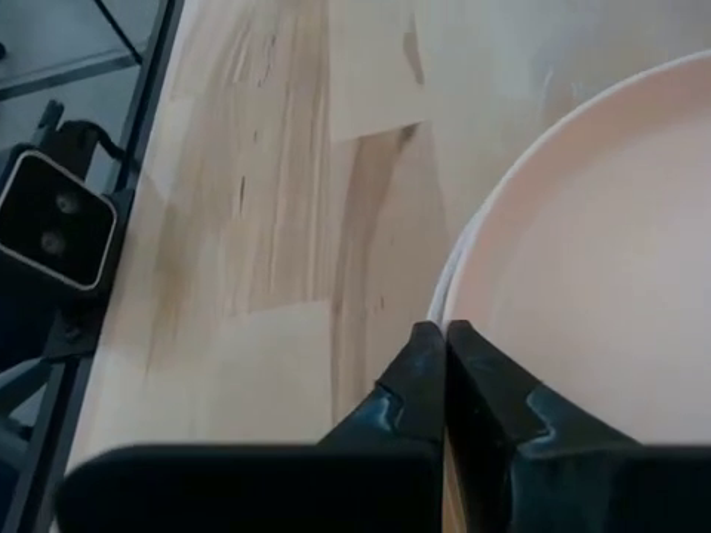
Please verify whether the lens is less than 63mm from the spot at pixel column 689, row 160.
No.

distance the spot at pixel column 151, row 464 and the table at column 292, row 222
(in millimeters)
163mm.

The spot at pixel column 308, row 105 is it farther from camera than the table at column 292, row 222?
Yes.

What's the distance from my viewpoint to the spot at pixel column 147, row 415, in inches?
6.8in.

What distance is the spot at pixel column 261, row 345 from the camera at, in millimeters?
172mm.

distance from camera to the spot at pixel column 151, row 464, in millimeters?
35mm.

